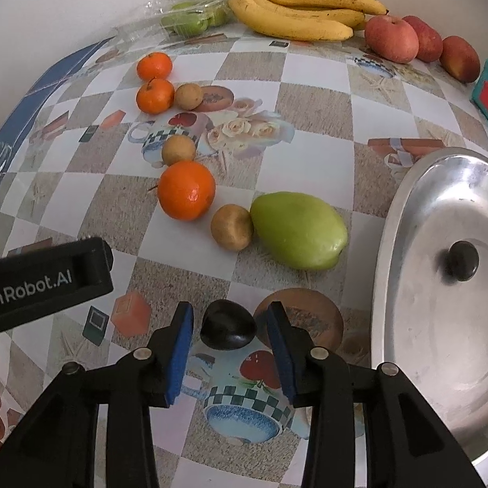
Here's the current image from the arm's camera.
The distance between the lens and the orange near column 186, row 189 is 130 millimeters.
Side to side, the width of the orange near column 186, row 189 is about 34 millimeters.
